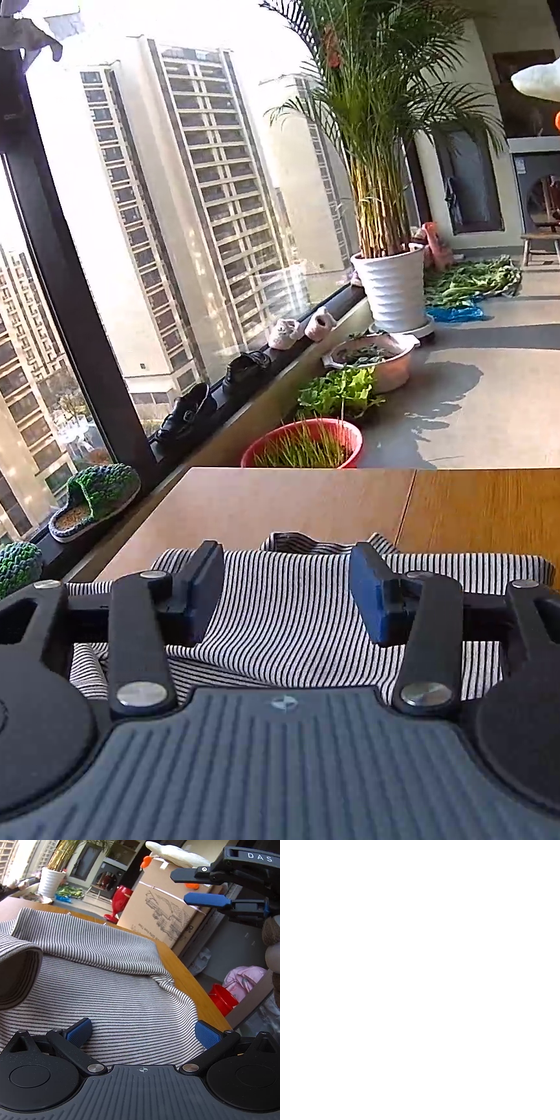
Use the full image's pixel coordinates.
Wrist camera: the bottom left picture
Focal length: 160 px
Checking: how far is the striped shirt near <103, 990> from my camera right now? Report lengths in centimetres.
Approx. 20.2 centimetres.

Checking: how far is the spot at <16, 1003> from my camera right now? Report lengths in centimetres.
Approx. 11.3 centimetres.

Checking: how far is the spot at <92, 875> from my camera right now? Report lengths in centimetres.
Approx. 310.9 centimetres.

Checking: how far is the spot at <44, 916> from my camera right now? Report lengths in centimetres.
Approx. 20.2 centimetres.

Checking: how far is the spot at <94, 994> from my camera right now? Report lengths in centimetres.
Approx. 18.8 centimetres.

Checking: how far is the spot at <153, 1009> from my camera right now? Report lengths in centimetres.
Approx. 22.4 centimetres.

